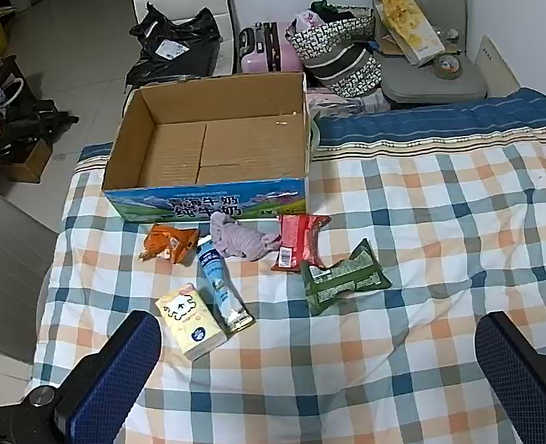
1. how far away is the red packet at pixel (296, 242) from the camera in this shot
Looking through the camera, the red packet at pixel (296, 242) is about 56.5 cm away.
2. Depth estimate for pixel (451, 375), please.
Seen from the camera, pixel (451, 375) lies at a depth of 45.4 cm.
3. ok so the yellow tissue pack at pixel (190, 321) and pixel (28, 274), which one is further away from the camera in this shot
Of the yellow tissue pack at pixel (190, 321) and pixel (28, 274), the one farther from the camera is pixel (28, 274).
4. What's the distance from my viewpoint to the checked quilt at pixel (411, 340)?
The camera's distance to the checked quilt at pixel (411, 340) comes out to 48.8 cm.
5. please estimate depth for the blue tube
From the viewpoint of this photo, the blue tube is 55.1 cm away.
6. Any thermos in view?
no
